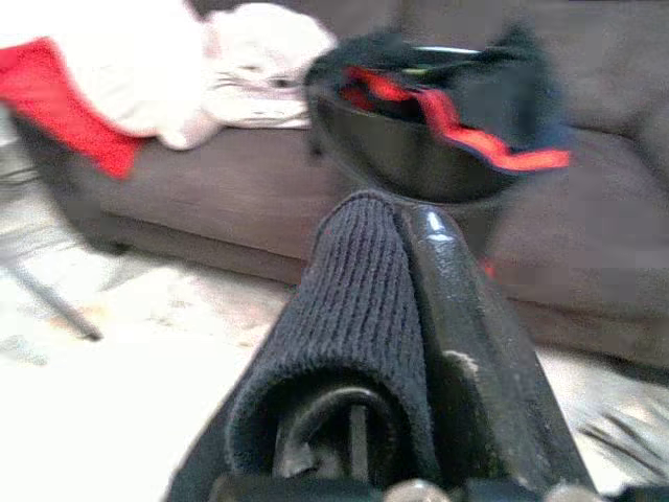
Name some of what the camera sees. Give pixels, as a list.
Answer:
- knit fabric [351,314]

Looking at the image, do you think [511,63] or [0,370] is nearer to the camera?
[511,63]

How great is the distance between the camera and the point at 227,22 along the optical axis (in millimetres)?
1071

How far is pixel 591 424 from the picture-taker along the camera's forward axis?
0.907m

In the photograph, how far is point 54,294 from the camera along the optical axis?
1212 millimetres

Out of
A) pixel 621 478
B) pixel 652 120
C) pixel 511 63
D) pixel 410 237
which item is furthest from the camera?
pixel 652 120

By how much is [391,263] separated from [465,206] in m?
0.426

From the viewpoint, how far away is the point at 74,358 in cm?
104.1

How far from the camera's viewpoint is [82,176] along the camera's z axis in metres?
1.068

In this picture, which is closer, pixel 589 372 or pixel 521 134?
pixel 521 134

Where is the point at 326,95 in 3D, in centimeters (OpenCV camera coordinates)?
(-0.9, -16.3, 46.8)

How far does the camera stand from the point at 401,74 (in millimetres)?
432

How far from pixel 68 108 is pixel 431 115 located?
0.871m

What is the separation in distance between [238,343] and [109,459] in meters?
0.359

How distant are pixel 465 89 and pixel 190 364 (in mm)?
900

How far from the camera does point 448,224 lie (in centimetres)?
7.9

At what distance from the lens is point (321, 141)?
1.661 feet

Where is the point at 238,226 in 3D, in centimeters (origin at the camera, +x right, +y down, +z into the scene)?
(-22.4, -4.1, 99.2)
